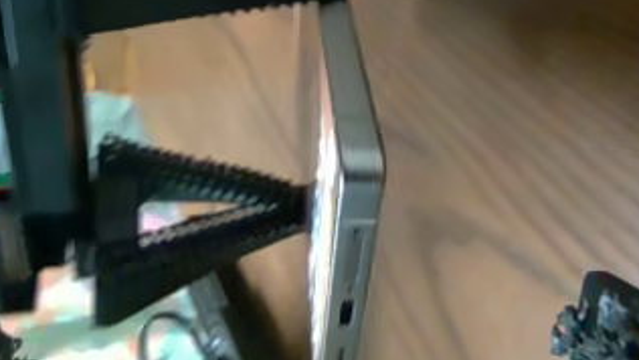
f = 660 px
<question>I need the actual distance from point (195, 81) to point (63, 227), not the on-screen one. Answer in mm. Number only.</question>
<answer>408</answer>
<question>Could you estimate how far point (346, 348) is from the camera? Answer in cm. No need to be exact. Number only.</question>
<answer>14</answer>
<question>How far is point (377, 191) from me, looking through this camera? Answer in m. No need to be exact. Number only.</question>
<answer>0.12</answer>
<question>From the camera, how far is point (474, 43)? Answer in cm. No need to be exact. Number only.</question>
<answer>26</answer>
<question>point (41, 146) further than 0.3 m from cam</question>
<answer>no</answer>
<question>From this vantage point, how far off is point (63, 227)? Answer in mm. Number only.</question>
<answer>177</answer>
